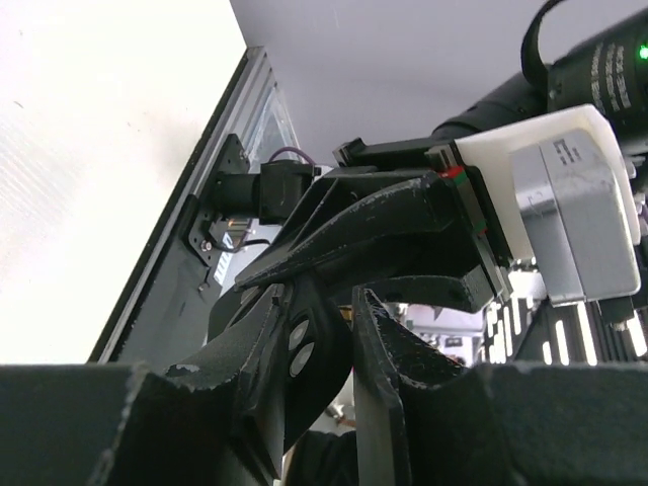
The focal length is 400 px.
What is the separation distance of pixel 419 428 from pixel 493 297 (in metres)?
0.154

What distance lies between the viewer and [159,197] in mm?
405

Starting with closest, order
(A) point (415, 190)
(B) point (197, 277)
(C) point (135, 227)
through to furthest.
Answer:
(A) point (415, 190) → (C) point (135, 227) → (B) point (197, 277)

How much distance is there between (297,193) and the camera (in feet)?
1.616

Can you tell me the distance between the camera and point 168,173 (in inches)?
16.40

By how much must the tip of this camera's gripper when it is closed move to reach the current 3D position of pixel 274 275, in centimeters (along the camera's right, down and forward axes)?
(-2.4, -0.4, 4.0)

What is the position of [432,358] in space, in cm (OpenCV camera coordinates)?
(2.2, 2.3, 8.0)

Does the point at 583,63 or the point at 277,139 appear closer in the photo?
the point at 583,63

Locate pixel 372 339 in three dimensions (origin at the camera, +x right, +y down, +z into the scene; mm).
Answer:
(11, 21, 92)

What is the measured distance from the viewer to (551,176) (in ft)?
0.443

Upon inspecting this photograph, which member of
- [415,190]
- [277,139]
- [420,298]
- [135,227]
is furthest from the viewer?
[277,139]

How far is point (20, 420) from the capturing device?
0.103 ft

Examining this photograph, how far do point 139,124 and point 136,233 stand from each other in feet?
0.338

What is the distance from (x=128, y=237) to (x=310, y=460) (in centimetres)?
90.9

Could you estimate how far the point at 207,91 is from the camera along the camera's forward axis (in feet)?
1.548

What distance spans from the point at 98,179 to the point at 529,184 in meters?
0.326

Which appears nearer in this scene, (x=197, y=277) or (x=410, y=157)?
(x=410, y=157)

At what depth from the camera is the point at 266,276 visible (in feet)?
0.627

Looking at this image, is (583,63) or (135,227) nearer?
(583,63)

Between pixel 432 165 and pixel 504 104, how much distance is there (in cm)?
7.4

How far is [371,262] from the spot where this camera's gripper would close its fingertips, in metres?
0.058

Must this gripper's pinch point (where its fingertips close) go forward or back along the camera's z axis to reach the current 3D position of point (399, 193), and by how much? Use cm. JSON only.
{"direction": "forward", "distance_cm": 2.7}

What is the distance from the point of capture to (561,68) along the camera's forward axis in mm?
200

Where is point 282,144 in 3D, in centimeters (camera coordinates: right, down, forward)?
(-7.4, -18.3, 70.9)

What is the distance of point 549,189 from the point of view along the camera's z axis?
132mm

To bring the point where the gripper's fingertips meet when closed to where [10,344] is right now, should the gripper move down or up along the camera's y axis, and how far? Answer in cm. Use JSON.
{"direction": "down", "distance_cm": 4.8}
